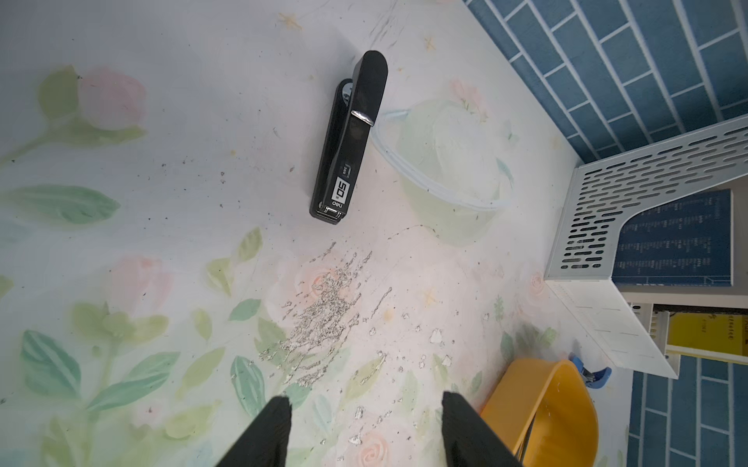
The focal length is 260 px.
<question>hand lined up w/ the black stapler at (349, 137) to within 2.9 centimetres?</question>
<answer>no</answer>
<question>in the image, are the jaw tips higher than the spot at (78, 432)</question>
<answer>yes</answer>
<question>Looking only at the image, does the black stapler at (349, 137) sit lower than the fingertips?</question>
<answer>no</answer>
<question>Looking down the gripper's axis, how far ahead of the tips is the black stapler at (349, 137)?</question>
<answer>19 centimetres</answer>
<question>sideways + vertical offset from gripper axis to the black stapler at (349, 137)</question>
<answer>2 centimetres left / 6 centimetres up</answer>
